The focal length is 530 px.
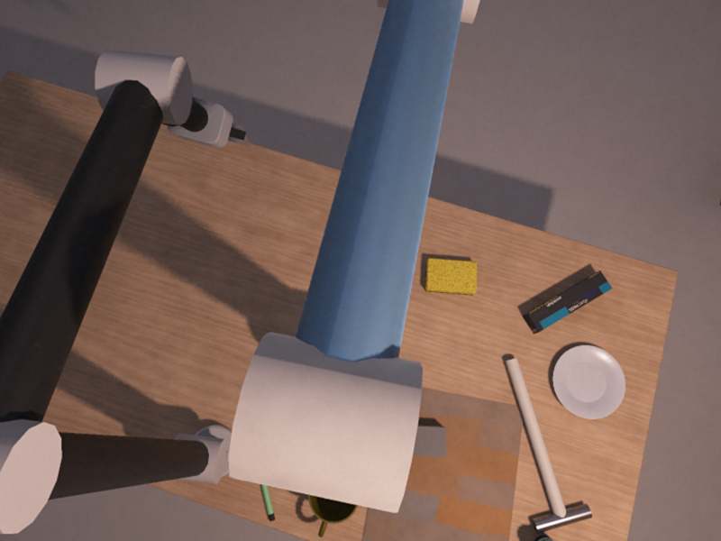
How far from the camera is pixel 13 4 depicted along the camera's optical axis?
7.346 ft

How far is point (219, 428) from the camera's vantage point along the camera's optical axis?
1.046 meters

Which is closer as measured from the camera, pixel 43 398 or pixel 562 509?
pixel 43 398

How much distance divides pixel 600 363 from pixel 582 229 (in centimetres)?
104.9

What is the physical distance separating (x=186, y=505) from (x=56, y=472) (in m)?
1.568

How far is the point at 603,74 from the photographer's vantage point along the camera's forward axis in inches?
85.67

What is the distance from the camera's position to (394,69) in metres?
0.484

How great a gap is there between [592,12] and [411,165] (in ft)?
7.409

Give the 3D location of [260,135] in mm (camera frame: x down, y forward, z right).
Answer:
(-533, 2110, -397)

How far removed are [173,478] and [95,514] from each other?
130.8 cm

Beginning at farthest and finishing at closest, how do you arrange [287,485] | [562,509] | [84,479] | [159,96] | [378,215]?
[562,509] > [159,96] > [84,479] > [378,215] > [287,485]

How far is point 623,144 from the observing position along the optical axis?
6.914 ft

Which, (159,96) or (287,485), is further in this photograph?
(159,96)

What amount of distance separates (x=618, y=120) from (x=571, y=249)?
124.9 cm

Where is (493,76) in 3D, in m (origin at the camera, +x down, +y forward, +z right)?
(-0.791, 2.173, 0.541)

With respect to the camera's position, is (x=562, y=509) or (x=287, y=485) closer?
(x=287, y=485)

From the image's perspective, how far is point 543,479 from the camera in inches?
41.08

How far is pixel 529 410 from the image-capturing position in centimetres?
106.5

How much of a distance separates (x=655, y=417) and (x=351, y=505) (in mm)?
1360

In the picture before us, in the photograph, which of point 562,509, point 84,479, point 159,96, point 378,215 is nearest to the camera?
point 378,215

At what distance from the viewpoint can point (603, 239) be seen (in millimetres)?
2020

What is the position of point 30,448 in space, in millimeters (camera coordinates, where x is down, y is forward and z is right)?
(127, 380, -236)

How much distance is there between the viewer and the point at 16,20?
2.223 meters
